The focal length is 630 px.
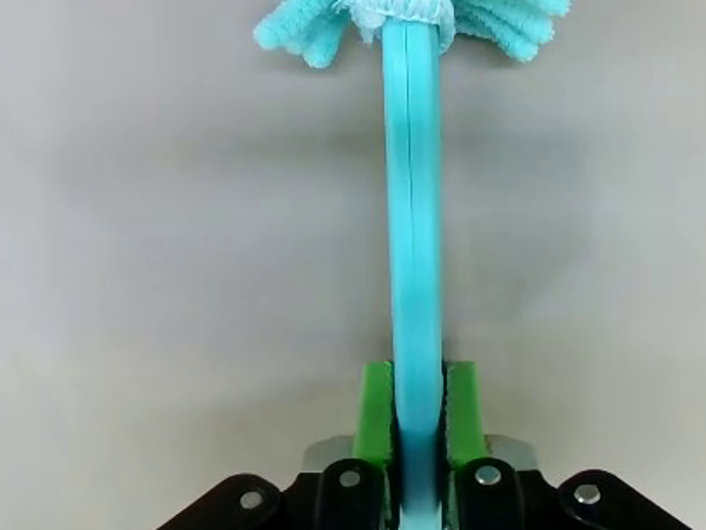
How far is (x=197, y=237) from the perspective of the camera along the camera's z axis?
172mm

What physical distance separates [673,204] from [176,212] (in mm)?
139

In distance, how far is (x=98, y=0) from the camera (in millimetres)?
164

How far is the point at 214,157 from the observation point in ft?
0.552

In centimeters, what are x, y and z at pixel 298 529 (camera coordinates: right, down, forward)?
(-1.0, 4.5, 10.2)

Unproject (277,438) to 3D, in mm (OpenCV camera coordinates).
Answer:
(-23, 51, 180)

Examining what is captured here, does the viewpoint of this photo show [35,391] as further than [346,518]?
Yes

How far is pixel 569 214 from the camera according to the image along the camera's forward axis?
16.3cm

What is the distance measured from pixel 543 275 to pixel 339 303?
5.6 centimetres

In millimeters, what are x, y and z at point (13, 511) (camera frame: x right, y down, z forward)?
(-124, 91, 195)

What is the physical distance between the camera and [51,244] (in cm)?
17.6

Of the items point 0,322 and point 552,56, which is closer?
point 552,56

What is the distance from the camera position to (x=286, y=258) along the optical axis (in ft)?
0.561

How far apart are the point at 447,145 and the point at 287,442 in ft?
0.315

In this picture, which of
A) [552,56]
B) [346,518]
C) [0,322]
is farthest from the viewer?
[0,322]

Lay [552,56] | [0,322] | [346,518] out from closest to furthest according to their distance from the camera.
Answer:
[346,518] → [552,56] → [0,322]

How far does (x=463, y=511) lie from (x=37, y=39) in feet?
0.565

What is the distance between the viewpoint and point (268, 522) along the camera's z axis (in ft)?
0.327

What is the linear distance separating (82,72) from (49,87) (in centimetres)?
1.2

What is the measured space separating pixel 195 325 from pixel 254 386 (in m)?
0.024

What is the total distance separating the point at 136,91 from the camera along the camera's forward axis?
16.7cm

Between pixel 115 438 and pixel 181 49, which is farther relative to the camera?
pixel 115 438

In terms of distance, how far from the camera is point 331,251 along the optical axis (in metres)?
0.170
